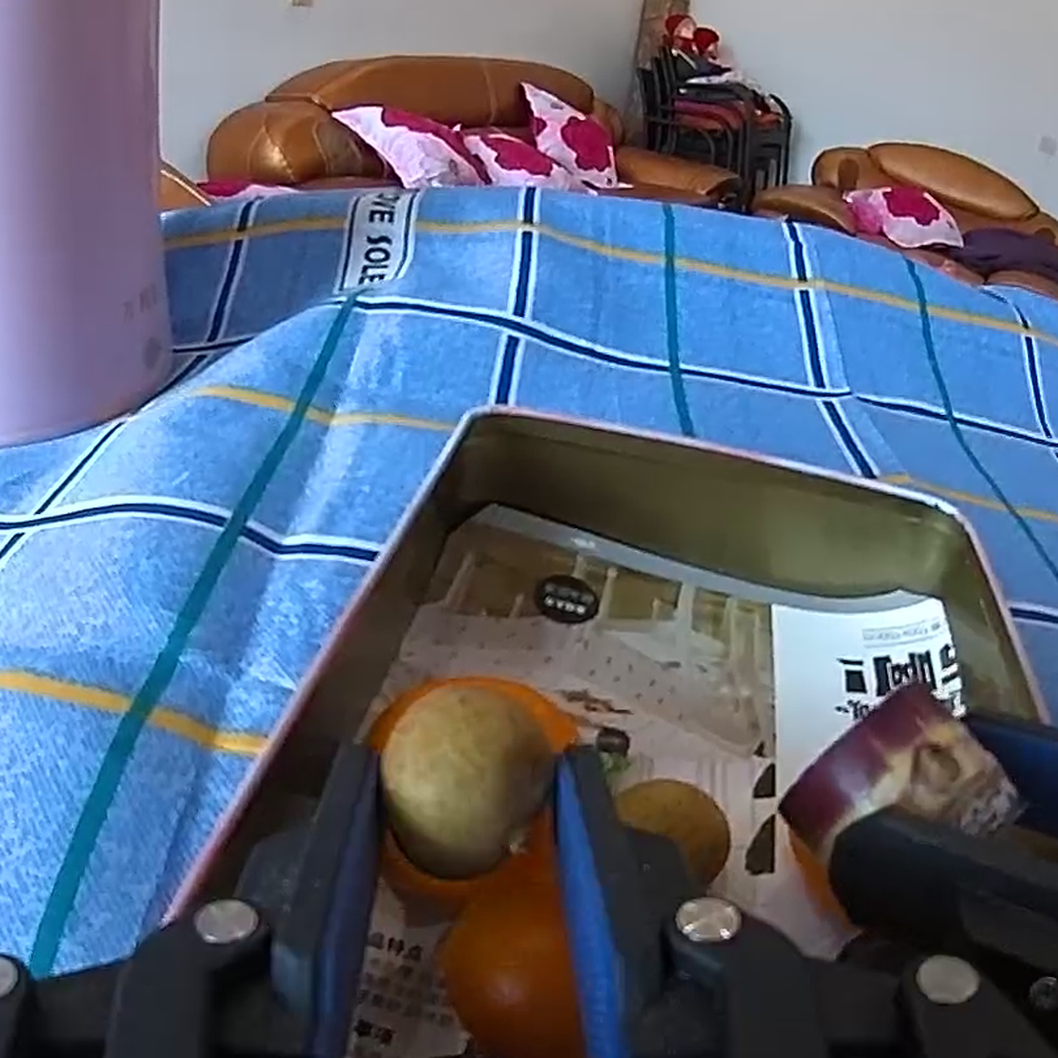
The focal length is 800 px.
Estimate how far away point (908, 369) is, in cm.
37.0
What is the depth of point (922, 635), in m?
0.20
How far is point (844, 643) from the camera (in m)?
0.22
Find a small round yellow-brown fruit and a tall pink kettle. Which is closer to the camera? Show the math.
Small round yellow-brown fruit: pixel (463, 762), depth ~ 10.6 cm
Tall pink kettle: pixel (15, 26), depth ~ 19.8 cm
Comparison: 10.6 < 19.8
Closer: small round yellow-brown fruit
